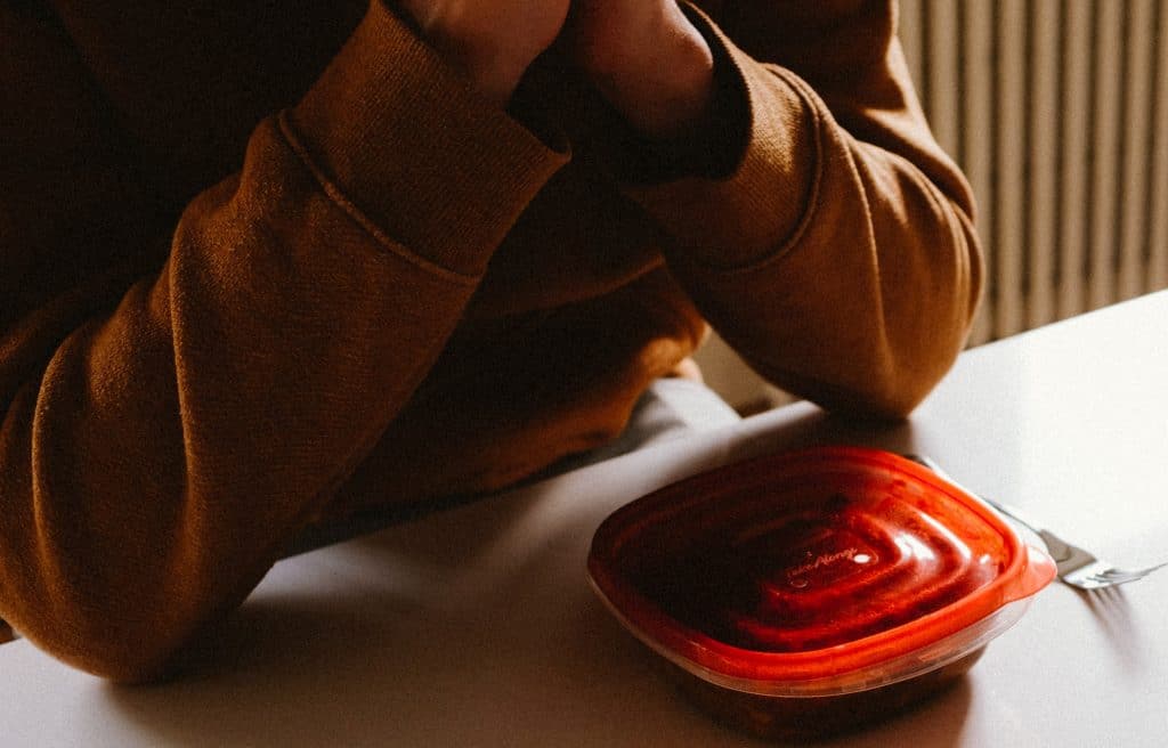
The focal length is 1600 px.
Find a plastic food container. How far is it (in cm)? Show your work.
Position in the image: (813, 587)
Opposite edges: (595, 587), (1052, 577)
Size in pixels = √((1052 − 595)² + (587 − 577)²) = 457 px
True size ≈ 18.5 cm
Depth = focal length × true size / size in pixels = 1600 × 18.5 / 457 = 64.8 cm
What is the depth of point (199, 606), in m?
0.718
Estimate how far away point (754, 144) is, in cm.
72.8
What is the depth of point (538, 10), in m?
0.674
